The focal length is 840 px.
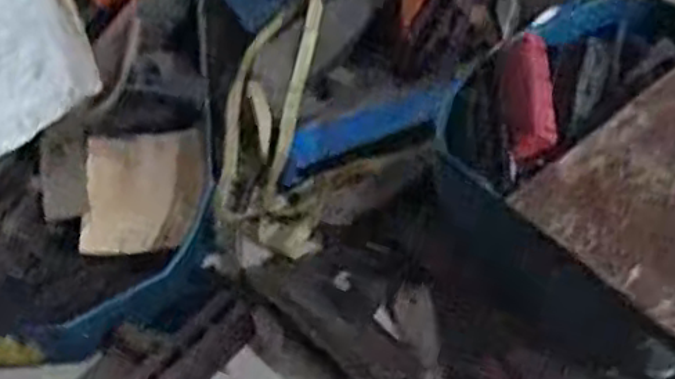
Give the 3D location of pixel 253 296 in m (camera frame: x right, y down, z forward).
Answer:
(-0.070, 0.089, 0.700)

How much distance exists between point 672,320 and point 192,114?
47.8 centimetres

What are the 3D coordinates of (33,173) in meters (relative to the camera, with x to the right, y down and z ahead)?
(-0.261, -0.013, 0.736)

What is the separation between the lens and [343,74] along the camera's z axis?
84.0 cm

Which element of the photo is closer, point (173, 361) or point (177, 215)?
point (173, 361)

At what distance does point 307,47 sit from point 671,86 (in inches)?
13.90

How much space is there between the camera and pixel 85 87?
0.746 meters

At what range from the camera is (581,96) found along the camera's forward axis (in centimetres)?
64.8

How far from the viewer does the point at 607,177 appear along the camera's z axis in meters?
0.585

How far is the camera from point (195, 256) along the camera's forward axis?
0.745 m

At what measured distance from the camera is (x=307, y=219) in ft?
2.501

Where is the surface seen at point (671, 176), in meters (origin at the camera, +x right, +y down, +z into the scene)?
(0.234, -0.009, 0.577)

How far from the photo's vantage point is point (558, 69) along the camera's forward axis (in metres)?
0.653

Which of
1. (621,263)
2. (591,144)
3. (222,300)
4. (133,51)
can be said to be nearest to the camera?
(621,263)

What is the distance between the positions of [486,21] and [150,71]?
0.360 m

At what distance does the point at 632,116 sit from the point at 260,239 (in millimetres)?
340

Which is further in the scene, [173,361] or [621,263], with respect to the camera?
[173,361]

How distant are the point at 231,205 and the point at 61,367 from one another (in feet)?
0.654

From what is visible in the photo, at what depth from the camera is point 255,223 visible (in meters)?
0.769

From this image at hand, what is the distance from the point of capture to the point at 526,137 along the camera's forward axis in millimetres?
625

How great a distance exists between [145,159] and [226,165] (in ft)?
0.238

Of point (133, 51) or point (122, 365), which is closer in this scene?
point (122, 365)

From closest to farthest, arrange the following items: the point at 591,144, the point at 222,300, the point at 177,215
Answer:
the point at 591,144 < the point at 222,300 < the point at 177,215
